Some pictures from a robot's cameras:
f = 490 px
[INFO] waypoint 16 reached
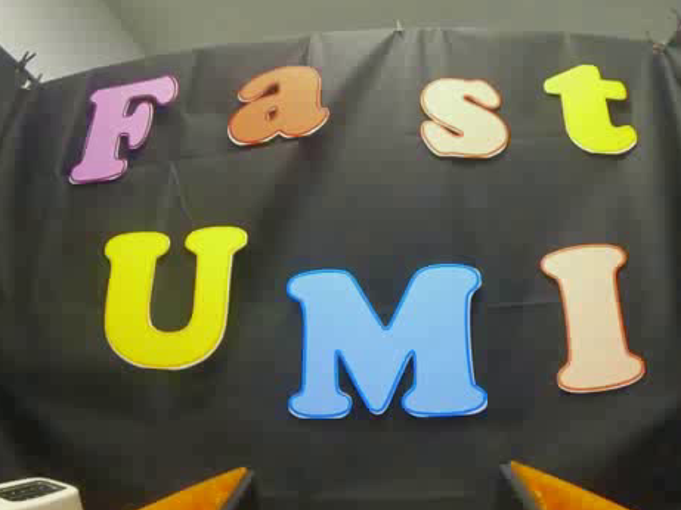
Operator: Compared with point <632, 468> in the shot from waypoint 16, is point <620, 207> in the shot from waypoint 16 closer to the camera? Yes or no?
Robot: no
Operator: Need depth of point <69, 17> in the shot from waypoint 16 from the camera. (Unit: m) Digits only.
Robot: 2.290
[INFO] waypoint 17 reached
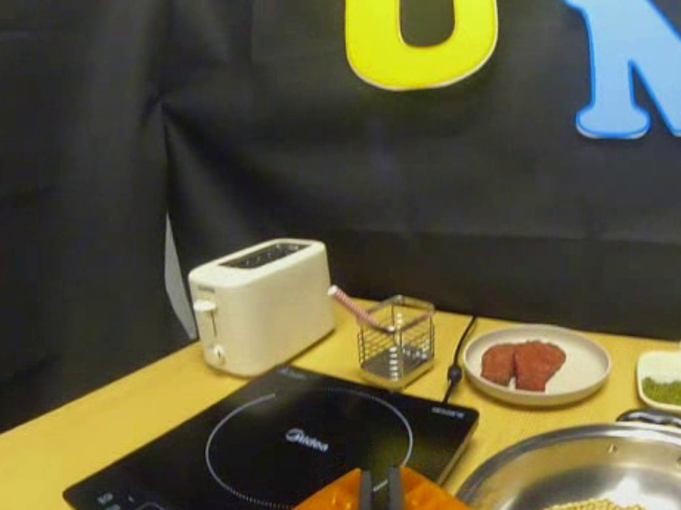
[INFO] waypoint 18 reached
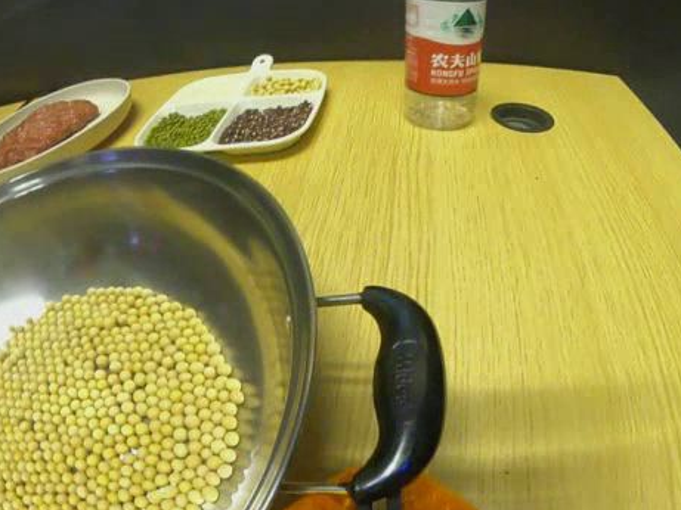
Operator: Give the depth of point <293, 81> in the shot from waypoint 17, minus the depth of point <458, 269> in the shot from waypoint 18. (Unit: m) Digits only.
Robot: 0.648
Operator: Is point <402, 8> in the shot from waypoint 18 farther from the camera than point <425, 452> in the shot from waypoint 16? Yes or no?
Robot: no
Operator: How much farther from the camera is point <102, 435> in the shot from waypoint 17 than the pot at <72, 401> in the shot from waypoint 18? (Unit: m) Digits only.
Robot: 0.302
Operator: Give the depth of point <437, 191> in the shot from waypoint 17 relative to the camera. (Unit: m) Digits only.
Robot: 0.813
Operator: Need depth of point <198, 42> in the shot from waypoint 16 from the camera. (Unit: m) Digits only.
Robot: 2.924
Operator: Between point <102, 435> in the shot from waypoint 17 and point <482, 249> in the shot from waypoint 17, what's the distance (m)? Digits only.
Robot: 0.676
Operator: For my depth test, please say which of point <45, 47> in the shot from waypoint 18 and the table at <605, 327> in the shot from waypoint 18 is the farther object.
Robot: point <45, 47> in the shot from waypoint 18
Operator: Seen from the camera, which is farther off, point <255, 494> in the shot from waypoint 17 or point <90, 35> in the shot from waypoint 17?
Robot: point <90, 35> in the shot from waypoint 17
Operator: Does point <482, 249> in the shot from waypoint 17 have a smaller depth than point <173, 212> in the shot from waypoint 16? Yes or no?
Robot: yes
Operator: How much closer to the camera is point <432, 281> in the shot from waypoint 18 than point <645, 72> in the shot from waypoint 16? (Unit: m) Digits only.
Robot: 0.684
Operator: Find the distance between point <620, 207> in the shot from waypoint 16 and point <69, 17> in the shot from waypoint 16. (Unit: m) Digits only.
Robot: 3.169
